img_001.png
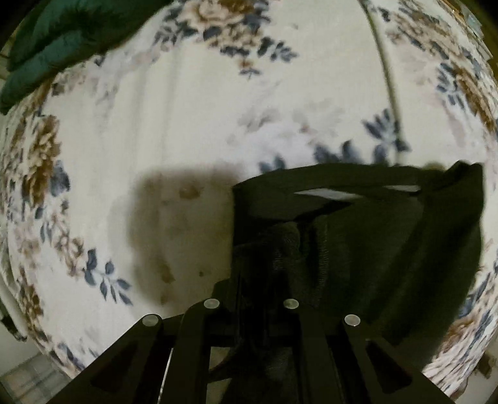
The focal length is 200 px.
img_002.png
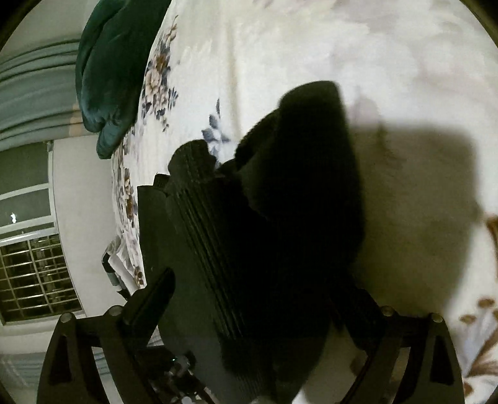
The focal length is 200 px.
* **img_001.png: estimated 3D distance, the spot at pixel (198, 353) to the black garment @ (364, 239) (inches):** 4.0
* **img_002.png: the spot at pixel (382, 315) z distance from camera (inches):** 2.2
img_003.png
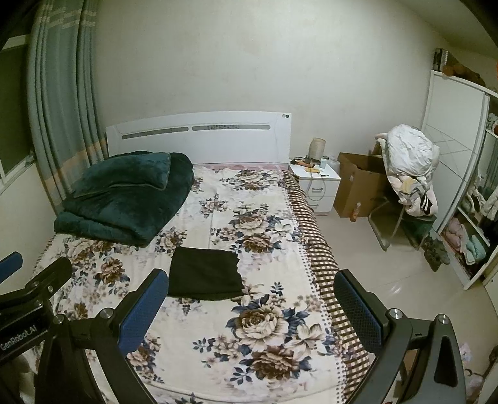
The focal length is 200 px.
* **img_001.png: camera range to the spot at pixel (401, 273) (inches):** 3.4
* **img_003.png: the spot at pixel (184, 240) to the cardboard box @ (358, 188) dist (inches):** 63.3
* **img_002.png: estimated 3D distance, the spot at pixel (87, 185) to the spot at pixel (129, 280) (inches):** 31.4
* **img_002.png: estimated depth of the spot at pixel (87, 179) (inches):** 39.2
